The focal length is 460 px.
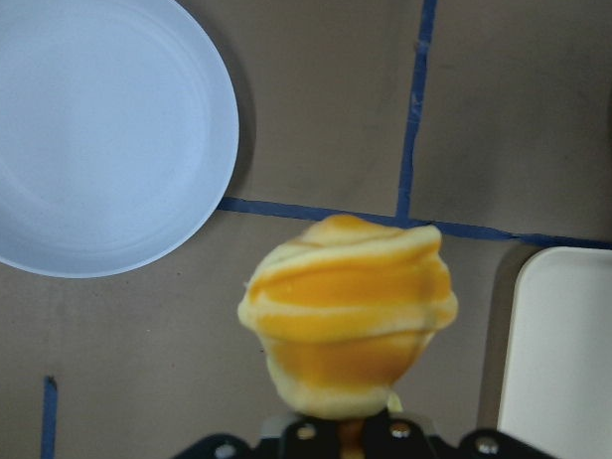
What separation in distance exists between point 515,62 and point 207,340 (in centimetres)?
31.3

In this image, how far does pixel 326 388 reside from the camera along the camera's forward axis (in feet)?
0.380

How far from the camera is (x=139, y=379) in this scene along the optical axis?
0.347 metres

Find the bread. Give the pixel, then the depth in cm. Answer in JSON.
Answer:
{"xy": [348, 316], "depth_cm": 11.1}

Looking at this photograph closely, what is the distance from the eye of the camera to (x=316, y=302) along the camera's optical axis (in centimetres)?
11.3

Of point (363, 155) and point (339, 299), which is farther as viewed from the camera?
point (363, 155)

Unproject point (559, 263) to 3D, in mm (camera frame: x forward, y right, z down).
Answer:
(362, 201, 27)

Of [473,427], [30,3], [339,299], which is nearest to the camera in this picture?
[339,299]

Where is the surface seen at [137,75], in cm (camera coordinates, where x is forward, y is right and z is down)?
(32.0, -11.8, -10.8)

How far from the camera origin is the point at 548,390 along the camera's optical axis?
1.229ft

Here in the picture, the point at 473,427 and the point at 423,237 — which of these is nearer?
the point at 423,237

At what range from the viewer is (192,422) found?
35.5 centimetres

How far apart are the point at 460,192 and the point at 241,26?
0.664 ft

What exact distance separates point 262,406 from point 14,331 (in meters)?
0.191

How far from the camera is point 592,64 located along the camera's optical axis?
0.348 meters

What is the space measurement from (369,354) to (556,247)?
0.304 meters

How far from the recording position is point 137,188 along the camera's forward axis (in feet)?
1.084

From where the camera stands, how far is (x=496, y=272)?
1.185 feet

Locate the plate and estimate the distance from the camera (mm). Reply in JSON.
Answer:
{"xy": [94, 128], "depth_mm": 322}
